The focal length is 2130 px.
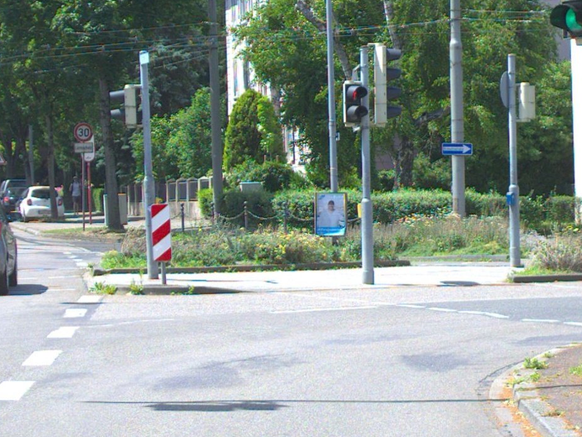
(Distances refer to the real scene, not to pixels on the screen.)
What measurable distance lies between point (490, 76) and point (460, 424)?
46.4m

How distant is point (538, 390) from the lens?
1414 cm

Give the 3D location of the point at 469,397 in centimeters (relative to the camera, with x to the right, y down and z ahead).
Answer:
(121, 120, 1439)

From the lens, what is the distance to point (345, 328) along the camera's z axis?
67.9ft

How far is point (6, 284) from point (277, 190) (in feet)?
118

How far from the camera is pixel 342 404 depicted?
13.9 metres

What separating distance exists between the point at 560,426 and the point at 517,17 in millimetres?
48328

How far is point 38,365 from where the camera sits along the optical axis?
17.2m

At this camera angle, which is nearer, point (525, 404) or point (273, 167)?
point (525, 404)

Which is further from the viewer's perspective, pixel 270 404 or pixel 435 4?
pixel 435 4

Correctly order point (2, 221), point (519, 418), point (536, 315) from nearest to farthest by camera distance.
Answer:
point (519, 418) → point (536, 315) → point (2, 221)

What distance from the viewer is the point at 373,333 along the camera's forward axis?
66.7 ft

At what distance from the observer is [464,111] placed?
6097 centimetres

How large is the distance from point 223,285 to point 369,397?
13635 mm

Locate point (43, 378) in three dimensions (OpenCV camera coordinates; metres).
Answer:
(-1.84, 1.18, 15.88)

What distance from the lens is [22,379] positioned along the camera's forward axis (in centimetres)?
1583

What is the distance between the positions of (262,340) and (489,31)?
41.3 metres

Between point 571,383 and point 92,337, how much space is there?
21.9ft

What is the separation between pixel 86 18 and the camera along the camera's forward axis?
2429 inches

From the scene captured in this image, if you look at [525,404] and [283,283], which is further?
[283,283]

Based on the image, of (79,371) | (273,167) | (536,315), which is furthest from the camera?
(273,167)

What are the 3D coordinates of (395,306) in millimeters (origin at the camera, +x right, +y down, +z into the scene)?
(1200, 996, 24327)

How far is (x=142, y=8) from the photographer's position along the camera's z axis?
6540 centimetres
